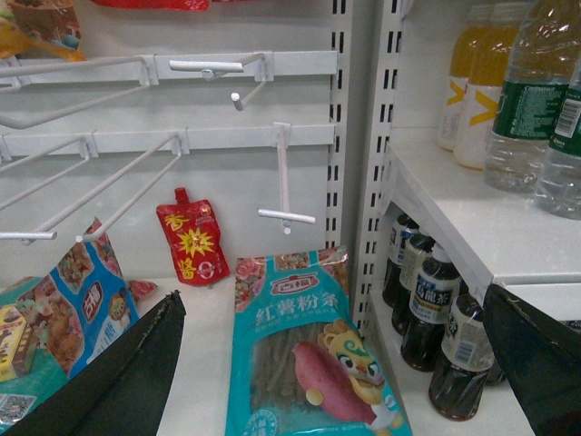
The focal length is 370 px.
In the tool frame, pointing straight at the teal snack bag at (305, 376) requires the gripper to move down.
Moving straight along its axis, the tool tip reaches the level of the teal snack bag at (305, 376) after 20.1 cm.
